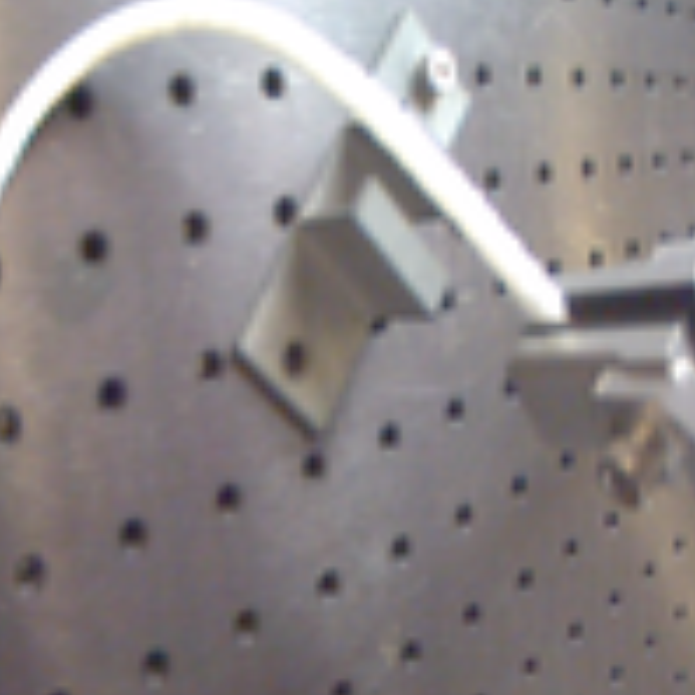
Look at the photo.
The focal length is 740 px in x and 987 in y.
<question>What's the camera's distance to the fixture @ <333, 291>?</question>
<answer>191 millimeters</answer>
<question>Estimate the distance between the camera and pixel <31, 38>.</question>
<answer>148 millimeters</answer>
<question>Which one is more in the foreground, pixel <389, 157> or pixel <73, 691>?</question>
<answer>pixel <73, 691></answer>
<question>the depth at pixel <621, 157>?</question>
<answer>273 millimeters</answer>
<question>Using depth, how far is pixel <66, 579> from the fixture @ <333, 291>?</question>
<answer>85 millimeters</answer>
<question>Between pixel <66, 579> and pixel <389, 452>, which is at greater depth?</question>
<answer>pixel <389, 452></answer>
